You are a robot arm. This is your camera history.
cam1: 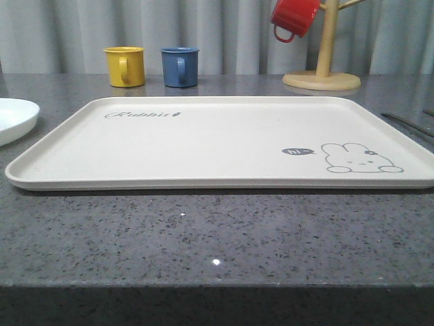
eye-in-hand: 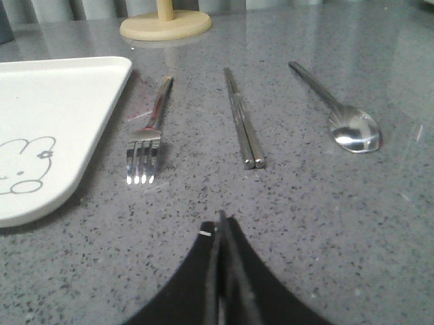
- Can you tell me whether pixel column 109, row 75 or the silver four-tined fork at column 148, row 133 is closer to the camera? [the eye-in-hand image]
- Looks like the silver four-tined fork at column 148, row 133.
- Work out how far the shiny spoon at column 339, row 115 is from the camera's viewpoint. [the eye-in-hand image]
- Depth: 28.0 cm.
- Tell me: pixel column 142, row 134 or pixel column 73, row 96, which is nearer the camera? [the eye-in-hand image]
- Pretty sure it's pixel column 142, row 134.
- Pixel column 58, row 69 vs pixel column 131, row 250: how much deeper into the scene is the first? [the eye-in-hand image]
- 22.7 cm more distance.
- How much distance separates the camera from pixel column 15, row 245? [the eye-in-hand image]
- The camera is 18.5 cm from pixel column 15, row 245.
